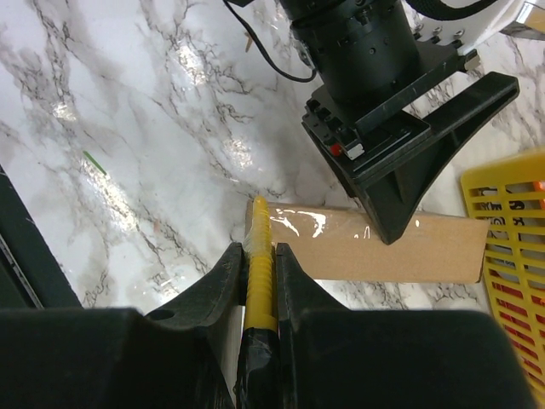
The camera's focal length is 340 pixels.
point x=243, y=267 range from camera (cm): 12.2
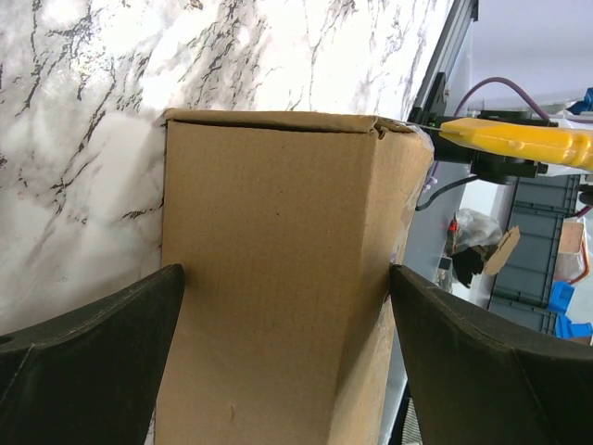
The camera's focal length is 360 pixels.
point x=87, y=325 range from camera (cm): 8.5
